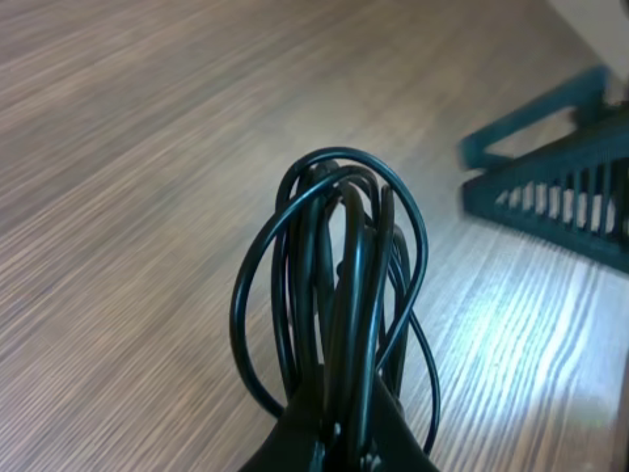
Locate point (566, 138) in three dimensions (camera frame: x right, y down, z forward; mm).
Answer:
(94, -36, 151)

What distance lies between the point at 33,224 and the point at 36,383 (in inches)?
3.60

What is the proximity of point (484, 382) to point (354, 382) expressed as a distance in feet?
1.050

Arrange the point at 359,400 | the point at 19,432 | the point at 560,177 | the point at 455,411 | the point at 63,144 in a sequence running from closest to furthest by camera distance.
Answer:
the point at 359,400, the point at 560,177, the point at 19,432, the point at 63,144, the point at 455,411

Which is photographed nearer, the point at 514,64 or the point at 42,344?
the point at 42,344

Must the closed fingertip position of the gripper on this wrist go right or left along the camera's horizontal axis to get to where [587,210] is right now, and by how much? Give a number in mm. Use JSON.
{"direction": "right", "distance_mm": 101}

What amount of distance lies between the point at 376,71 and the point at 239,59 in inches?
5.68

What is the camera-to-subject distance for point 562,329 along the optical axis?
40.6 cm

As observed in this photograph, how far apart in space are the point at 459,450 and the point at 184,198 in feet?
0.910

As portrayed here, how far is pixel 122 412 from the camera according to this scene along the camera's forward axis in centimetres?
24.6

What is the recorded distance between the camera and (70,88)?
0.302 m

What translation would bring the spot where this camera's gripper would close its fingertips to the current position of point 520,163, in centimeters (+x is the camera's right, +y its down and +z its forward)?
(7.3, -6.2, 6.3)

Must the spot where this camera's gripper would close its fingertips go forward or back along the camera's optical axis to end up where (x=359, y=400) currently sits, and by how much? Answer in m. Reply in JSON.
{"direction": "back", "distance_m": 0.023}

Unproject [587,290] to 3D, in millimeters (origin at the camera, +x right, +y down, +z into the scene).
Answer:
(301, 60, 443)

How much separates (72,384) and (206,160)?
168mm

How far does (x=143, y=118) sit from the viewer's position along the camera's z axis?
1.033ft

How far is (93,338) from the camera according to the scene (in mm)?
254

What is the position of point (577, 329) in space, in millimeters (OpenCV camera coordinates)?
(270, 96, 414)

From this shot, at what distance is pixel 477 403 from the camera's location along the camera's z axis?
33.7cm

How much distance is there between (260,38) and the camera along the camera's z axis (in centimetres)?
38.6

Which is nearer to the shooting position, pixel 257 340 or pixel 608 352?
pixel 257 340

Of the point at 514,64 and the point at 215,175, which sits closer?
the point at 215,175

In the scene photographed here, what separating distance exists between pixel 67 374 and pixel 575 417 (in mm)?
410

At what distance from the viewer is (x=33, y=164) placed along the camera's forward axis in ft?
0.904

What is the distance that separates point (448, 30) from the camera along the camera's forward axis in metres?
0.511

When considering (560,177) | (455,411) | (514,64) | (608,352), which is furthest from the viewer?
(514,64)

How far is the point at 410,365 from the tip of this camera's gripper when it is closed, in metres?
0.250
